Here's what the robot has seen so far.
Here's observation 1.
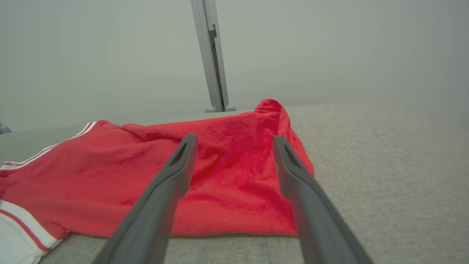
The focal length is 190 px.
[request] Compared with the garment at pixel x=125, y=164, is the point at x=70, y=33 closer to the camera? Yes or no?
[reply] no
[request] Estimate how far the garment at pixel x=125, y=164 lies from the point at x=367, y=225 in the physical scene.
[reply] 270 millimeters
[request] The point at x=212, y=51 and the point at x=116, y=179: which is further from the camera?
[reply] the point at x=212, y=51
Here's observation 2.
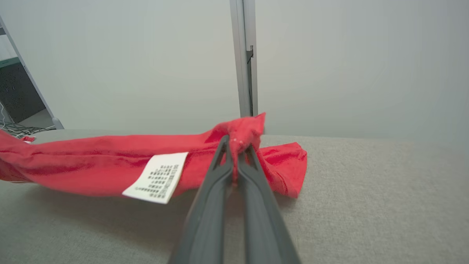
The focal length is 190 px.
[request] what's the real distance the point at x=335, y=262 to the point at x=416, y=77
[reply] 580 millimeters
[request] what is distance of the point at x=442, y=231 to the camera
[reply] 188 millimeters
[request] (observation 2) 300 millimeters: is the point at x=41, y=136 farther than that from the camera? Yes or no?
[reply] yes
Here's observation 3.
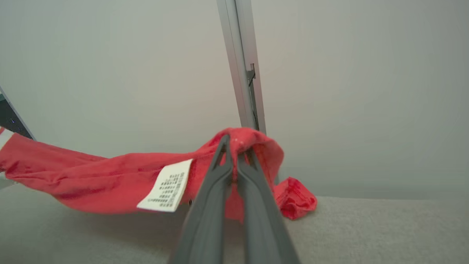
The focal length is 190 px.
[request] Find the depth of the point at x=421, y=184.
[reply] 464 millimeters
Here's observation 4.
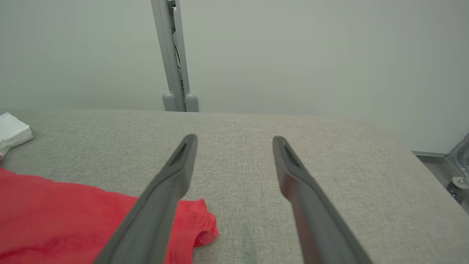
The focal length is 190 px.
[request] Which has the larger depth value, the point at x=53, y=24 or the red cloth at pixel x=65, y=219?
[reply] the point at x=53, y=24
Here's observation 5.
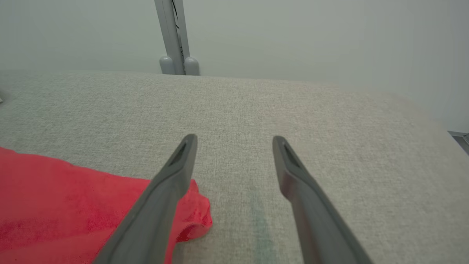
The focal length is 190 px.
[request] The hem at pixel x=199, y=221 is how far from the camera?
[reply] 123 millimeters
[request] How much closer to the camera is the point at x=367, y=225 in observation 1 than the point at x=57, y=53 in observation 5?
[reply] 380 millimeters
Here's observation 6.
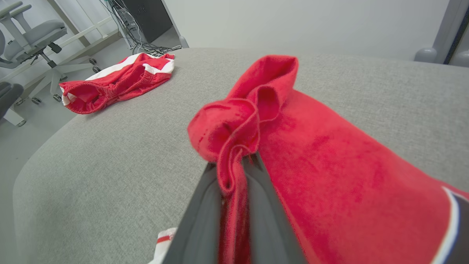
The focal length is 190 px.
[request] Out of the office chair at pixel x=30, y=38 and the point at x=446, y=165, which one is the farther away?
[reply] the office chair at pixel x=30, y=38
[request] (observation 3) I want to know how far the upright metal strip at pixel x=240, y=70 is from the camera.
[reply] 452 millimeters
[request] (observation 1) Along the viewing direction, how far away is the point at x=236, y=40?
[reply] 565 millimeters
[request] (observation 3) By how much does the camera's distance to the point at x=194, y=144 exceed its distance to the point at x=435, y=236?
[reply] 404 millimeters
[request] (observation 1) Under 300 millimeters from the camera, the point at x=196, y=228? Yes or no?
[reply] yes
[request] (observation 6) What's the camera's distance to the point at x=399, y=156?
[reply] 147 millimeters
